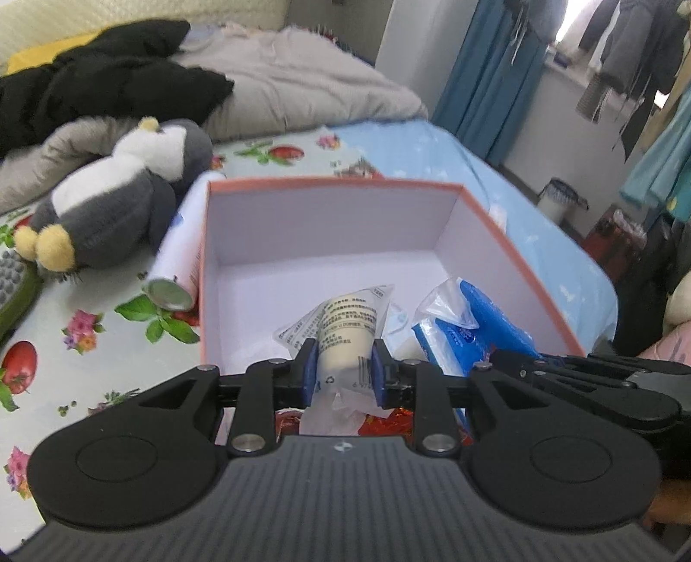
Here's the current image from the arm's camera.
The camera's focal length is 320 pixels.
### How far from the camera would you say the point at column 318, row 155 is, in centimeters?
That's 59.5 centimeters.

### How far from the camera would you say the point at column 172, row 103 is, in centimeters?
That's 41.8 centimeters.

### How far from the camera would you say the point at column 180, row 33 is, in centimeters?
That's 60.0 centimeters.

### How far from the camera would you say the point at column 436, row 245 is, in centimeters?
That's 45.4 centimeters.

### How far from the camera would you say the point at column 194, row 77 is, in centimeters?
That's 42.4 centimeters.

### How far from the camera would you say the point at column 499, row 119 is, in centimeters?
That's 188.3 centimeters.

